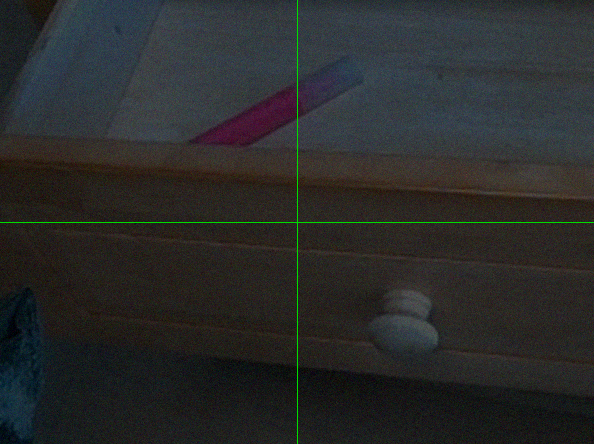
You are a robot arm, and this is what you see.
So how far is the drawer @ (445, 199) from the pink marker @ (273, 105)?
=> 0.173 m.
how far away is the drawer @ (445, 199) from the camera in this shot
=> 0.275 m.
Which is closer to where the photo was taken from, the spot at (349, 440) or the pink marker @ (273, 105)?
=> The pink marker @ (273, 105).
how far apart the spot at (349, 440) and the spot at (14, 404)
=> 0.581 m.
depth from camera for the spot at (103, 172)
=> 0.301 m.
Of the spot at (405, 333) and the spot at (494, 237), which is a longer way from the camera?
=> The spot at (405, 333).
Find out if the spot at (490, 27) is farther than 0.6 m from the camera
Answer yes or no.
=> No.
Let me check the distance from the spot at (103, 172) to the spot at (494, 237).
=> 0.131 m.
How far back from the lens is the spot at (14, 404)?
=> 0.095 m.
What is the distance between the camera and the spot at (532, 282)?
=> 0.305 m.
